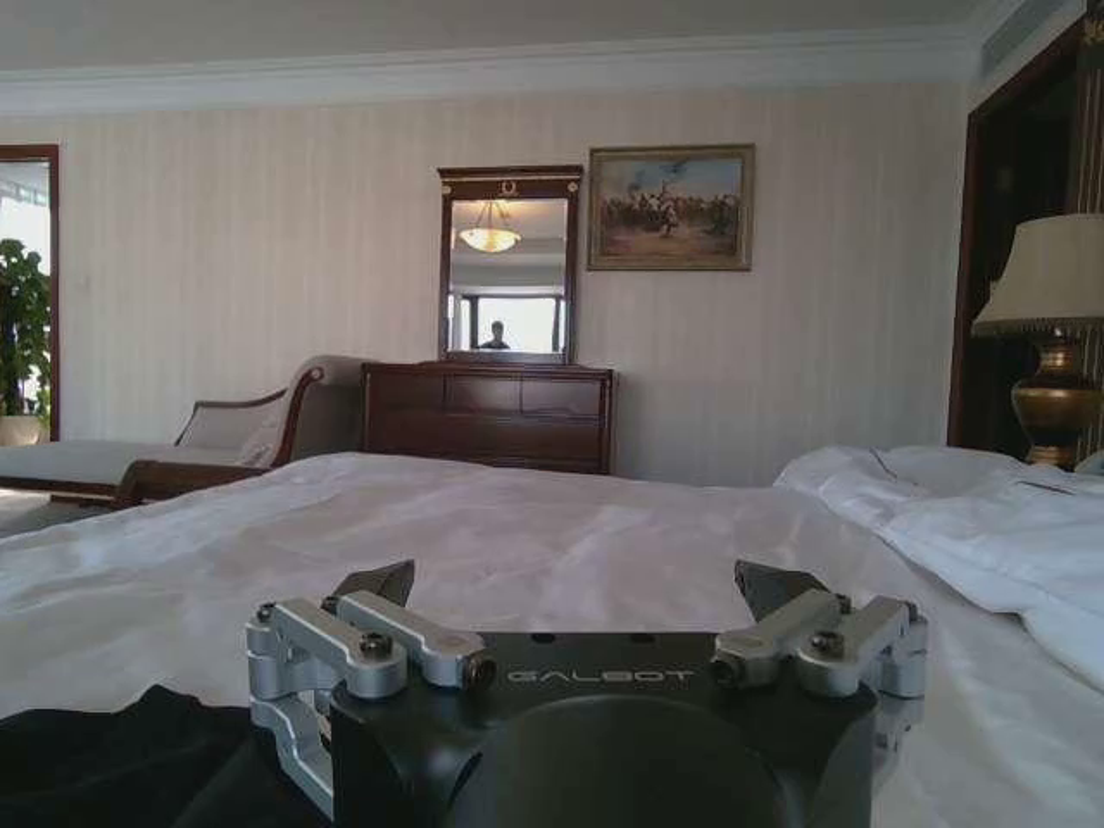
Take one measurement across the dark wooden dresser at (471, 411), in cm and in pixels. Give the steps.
Actual size ≈ 112.1 cm
Edges: (367, 404), (611, 422)
Size in pixels = √((611 − 367)² + (422 − 404)²) = 245 px
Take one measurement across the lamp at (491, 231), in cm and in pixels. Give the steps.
Actual size ≈ 22.1 cm
Edges: (477, 217), (508, 248)
Size in pixels = √((508 − 477)² + (248 − 217)²) = 44 px
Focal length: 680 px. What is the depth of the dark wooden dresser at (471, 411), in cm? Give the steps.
Depth = focal length × actual size / size in pixels = 680 × 112.1 / 245 = 311.1 cm
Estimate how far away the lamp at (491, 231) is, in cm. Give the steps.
Depth = focal length × actual size / size in pixels = 680 × 22.1 / 44 = 341.5 cm
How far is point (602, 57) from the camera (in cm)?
331.8
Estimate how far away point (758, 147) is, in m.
3.22
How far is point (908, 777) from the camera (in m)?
0.36
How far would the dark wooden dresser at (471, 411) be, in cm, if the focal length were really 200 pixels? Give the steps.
Depth = focal length × actual size / size in pixels = 200 × 112.1 / 245 = 91.5 cm
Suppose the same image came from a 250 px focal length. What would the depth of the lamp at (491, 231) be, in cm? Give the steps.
Depth = focal length × actual size / size in pixels = 250 × 22.1 / 44 = 125.6 cm
